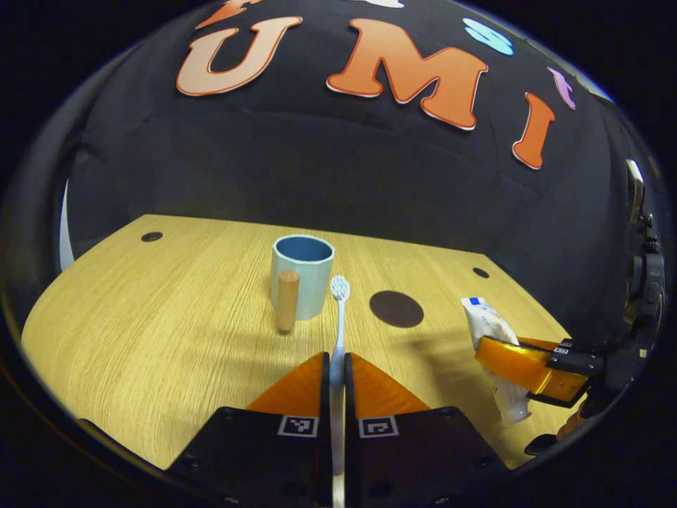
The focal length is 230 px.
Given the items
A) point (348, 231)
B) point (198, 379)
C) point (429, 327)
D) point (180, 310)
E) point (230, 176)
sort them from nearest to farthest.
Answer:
point (198, 379) < point (180, 310) < point (429, 327) < point (230, 176) < point (348, 231)

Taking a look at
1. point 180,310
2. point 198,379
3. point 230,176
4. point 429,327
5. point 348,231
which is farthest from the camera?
point 348,231

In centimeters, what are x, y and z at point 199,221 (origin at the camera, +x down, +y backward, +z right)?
(-9.8, -50.1, -35.8)

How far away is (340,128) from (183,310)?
0.463m

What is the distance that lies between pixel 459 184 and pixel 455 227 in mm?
142

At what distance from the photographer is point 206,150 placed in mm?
384

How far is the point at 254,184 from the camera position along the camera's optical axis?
0.449 m

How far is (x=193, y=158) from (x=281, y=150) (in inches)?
8.24

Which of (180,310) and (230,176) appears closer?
(180,310)

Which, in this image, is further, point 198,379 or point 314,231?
point 314,231

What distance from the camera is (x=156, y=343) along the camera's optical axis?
0.645ft

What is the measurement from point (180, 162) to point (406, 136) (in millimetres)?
513

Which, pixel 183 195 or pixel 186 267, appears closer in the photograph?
pixel 186 267

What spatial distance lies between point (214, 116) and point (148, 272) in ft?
1.250

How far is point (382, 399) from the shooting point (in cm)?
7.9

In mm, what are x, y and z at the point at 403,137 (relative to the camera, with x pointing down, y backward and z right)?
(-285, -412, 140)

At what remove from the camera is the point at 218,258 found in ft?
1.271

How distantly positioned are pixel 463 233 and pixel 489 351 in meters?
0.527

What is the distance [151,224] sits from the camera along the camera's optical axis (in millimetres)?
429

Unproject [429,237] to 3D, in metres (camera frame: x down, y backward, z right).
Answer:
(-0.052, -0.583, 0.251)

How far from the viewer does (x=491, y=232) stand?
59.9 centimetres

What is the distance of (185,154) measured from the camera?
0.378 m

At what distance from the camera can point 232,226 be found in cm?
49.5
